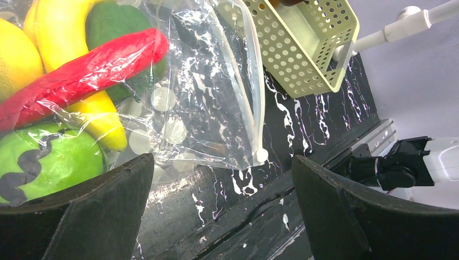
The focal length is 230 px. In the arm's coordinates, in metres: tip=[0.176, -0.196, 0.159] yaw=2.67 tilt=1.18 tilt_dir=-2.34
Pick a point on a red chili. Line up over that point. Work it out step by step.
Red chili: pixel (120, 59)
Going straight down, the gripper lands at: (148, 169)
Offset right in the image ≈ -0.057 m
Offset up in the image ≈ 0.075 m
Image right, in the arm's axes = (cos(yaw), sin(yaw)) = (cos(2.67), sin(2.67)) = (-0.891, 0.454)
Image up, in the arm's axes = (-sin(yaw), cos(yaw)) = (-0.454, -0.891)
Move = offset right × image right + offset up × image up = -0.057 × (-0.891, 0.454) + 0.075 × (-0.454, -0.891) = (0.017, -0.093) m
Target = tip + move = (0.176, -0.196) + (0.017, -0.093) = (0.193, -0.289) m
Distance to move = √(0.017² + (-0.093)²) = 0.095 m
Lined up before the move (within 0.02 m)? 0.095 ≥ 0.02, so no
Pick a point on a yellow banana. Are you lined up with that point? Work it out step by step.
Yellow banana: pixel (61, 14)
Going straight down, the gripper lands at: (148, 169)
Offset right in the image ≈ -0.099 m
Offset up in the image ≈ 0.110 m
Image right, in the arm's axes = (cos(yaw), sin(yaw)) = (cos(2.67), sin(2.67)) = (-0.891, 0.454)
Image up, in the arm's axes = (-sin(yaw), cos(yaw)) = (-0.454, -0.891)
Move = offset right × image right + offset up × image up = -0.099 × (-0.891, 0.454) + 0.110 × (-0.454, -0.891) = (0.038, -0.143) m
Target = tip + move = (0.176, -0.196) + (0.038, -0.143) = (0.214, -0.339) m
Distance to move = √(0.038² + (-0.143)²) = 0.148 m
Lined up (within 0.02 m)? 0.148 ≥ 0.02, so no
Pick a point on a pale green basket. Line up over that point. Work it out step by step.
Pale green basket: pixel (303, 30)
Going straight down, the gripper lands at: (148, 169)
Offset right in the image ≈ 0.296 m
Offset up in the image ≈ 0.296 m
Image right, in the arm's axes = (cos(yaw), sin(yaw)) = (cos(2.67), sin(2.67)) = (-0.891, 0.454)
Image up, in the arm's axes = (-sin(yaw), cos(yaw)) = (-0.454, -0.891)
Move = offset right × image right + offset up × image up = 0.296 × (-0.891, 0.454) + 0.296 × (-0.454, -0.891) = (-0.398, -0.129) m
Target = tip + move = (0.176, -0.196) + (-0.398, -0.129) = (-0.222, -0.325) m
Distance to move = √((-0.398)² + (-0.129)²) = 0.418 m
Lined up before the move (within 0.02 m)? 0.418 ≥ 0.02, so no
